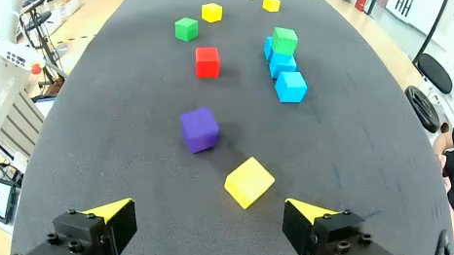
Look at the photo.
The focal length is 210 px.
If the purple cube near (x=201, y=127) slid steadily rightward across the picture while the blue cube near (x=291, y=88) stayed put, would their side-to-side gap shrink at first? Yes.
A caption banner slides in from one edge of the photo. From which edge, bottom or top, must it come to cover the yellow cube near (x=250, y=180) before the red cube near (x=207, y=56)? Bottom.
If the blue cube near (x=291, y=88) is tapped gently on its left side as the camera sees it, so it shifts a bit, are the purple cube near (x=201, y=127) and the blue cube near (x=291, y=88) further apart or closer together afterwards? Further apart.
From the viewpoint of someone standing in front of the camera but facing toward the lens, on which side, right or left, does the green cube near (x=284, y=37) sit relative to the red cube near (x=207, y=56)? Left.
